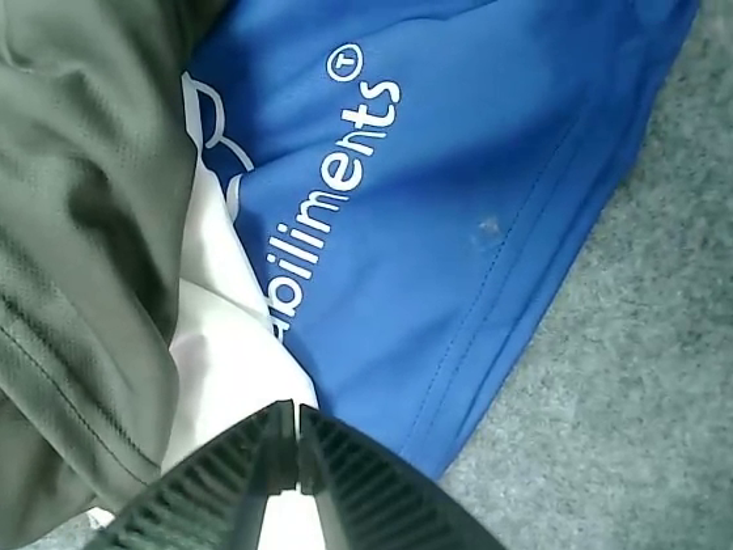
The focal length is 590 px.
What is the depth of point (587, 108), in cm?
18.3
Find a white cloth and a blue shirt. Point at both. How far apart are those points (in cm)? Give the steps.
White cloth: pixel (219, 354), depth ~ 21.1 cm
Blue shirt: pixel (435, 195), depth ~ 19.8 cm
Gap in the image plane ~ 9.2 cm
Depth gap = 21.1 - 19.8 = 1.3 cm
Straight-line distance = sqrt(gap in the image plane**2 + depth gap**2) = sqrt(9.2**2 + 1.3**2) = 9.3 cm
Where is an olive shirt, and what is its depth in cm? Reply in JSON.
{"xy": [17, 235], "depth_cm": 16.7}
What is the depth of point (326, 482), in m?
0.108
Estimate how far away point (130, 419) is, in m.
0.193
